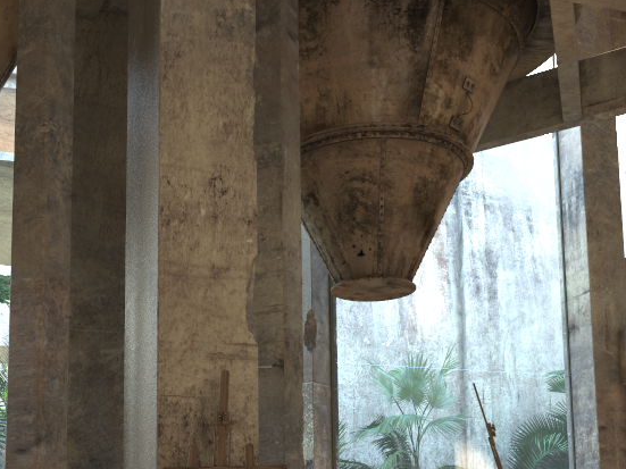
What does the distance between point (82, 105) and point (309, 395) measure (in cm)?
435

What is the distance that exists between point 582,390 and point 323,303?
3690 mm

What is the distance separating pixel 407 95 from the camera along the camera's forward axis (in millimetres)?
9404

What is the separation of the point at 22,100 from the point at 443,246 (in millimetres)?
49939

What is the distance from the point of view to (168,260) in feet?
19.7

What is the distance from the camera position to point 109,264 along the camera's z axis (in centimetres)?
953

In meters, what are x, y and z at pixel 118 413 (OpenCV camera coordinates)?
(-1.83, 1.67, 9.23)

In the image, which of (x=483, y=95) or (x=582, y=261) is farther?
(x=582, y=261)

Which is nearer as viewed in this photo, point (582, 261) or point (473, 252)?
point (582, 261)

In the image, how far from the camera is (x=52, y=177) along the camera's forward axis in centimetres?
745

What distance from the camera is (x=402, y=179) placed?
9.50m

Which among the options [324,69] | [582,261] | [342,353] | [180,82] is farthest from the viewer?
[342,353]

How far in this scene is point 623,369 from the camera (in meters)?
13.2

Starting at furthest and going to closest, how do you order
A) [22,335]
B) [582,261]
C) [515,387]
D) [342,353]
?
1. [515,387]
2. [342,353]
3. [582,261]
4. [22,335]

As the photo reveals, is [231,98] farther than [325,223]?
No

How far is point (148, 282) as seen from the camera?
20.4 feet

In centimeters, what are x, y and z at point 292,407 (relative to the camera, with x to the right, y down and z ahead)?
(-15, 131, 756)

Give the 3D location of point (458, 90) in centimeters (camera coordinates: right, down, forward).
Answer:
(130, -127, 963)

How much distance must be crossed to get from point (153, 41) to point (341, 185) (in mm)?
3270

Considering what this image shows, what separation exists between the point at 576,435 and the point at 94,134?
747cm

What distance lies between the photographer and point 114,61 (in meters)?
10.2

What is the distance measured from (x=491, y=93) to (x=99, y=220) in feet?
12.9

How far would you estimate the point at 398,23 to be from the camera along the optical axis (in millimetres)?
9300
